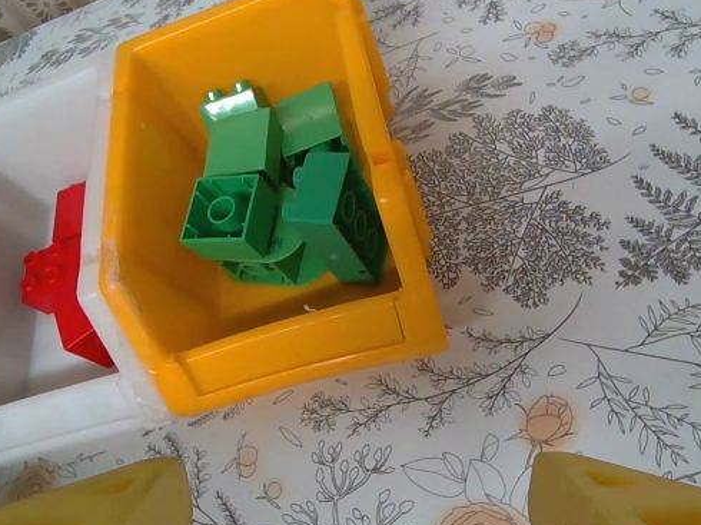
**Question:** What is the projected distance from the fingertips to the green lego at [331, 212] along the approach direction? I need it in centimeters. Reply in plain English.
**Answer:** For the fingertips to be even with the green lego at [331, 212], the arm must advance 13.0cm.

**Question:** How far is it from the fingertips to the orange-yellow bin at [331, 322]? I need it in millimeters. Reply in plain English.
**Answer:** Right now, the orange-yellow bin at [331, 322] is 123mm from the gripper tips.

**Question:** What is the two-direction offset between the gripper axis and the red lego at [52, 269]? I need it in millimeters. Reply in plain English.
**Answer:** To center the red lego at [52, 269] on the tool axis, the gripper moves 163mm to the left and 56mm down.

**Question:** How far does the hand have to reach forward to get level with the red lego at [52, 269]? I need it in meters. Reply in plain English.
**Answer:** The forward distance from the fingertips along the approach axis to the red lego at [52, 269] is 0.204m.

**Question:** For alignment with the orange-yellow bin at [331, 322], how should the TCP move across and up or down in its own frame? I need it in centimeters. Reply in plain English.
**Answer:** In the gripper frame, pointing the fingers straight at the orange-yellow bin at [331, 322] calls for a shift of 0.9cm to the left and 3.8cm down.

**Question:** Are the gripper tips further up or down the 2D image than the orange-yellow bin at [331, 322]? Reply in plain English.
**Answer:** In the 2D image, the gripper tips appear further down.

